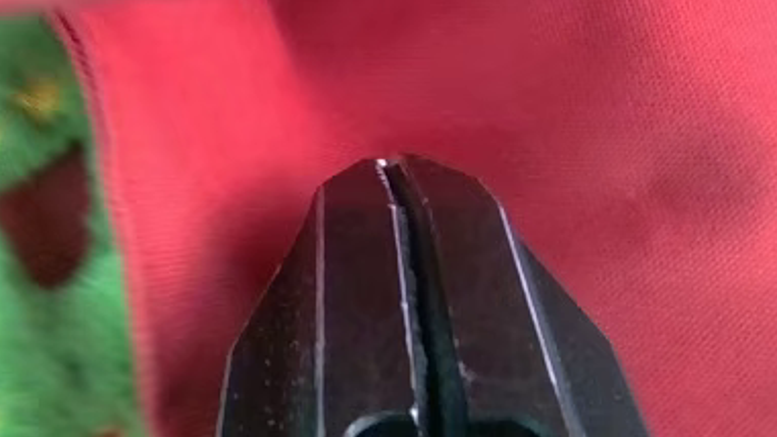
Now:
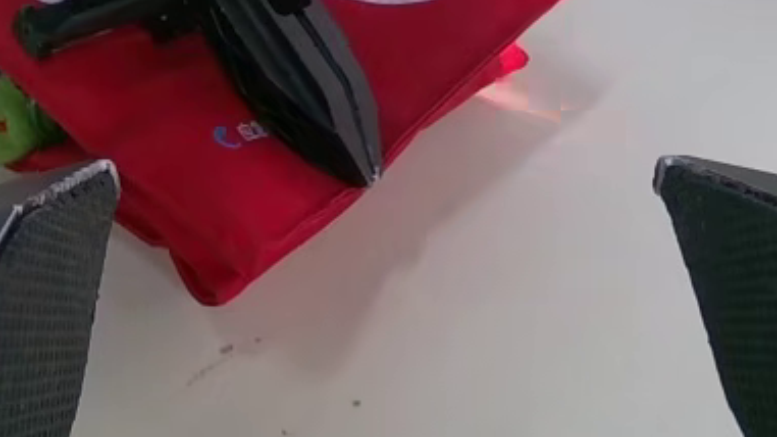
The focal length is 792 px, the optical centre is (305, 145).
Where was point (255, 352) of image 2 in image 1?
out of view
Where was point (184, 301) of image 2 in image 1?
out of view
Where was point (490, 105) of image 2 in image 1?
out of view
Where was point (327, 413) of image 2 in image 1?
out of view
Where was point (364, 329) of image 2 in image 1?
out of view
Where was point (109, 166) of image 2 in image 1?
on the gripper
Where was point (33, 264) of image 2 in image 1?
on the gripper
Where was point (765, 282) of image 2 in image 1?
on the gripper
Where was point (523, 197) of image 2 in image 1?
out of view
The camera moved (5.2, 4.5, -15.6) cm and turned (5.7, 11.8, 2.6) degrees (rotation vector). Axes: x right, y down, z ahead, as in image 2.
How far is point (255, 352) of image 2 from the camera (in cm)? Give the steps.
Match in image 1: out of view, so can't triangulate
Depth ≈ 21.4 cm
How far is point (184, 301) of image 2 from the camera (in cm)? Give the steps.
Match in image 1: out of view, so can't triangulate
Depth ≈ 22.4 cm
